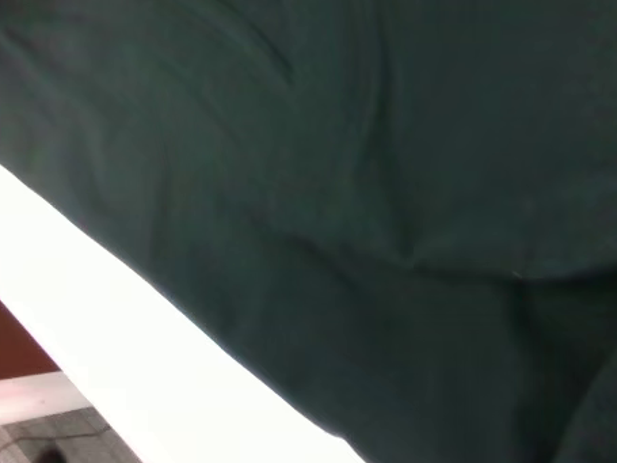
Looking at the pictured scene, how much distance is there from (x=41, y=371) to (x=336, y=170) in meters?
0.630

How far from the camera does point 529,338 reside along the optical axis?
27.1 cm

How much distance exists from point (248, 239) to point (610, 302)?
0.143 m

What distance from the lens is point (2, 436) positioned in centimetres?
172.2

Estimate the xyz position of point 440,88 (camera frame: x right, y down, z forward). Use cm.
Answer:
(4.6, -4.9, 28.4)

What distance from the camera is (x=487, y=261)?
27.6 centimetres

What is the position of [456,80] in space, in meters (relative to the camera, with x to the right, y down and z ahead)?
(0.051, -0.052, 0.281)

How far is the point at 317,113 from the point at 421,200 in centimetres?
5.4

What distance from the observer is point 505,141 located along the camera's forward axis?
0.274 m

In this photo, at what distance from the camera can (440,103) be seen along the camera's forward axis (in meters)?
0.285

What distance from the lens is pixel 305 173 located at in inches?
12.37

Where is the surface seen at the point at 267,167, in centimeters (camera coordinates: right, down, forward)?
(-1.6, -2.5, 32.4)

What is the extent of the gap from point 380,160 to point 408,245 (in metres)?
0.033

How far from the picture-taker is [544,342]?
0.269m

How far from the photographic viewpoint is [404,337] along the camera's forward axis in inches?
11.66

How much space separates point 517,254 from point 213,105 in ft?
0.468

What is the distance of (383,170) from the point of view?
298 millimetres
